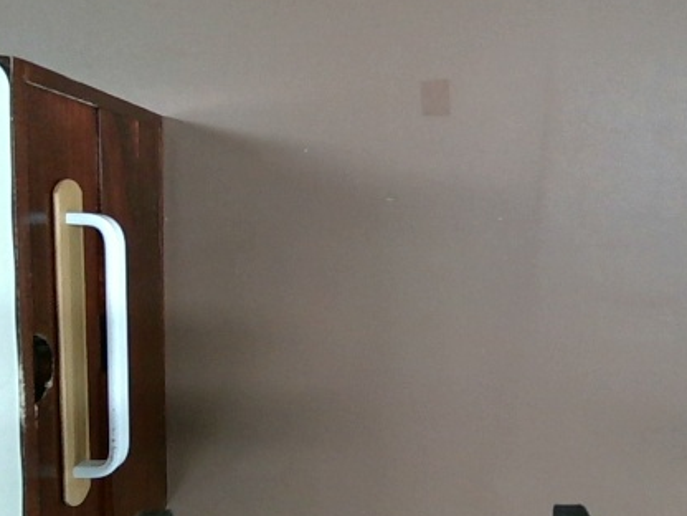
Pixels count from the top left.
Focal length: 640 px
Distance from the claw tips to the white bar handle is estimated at 32 centimeters.
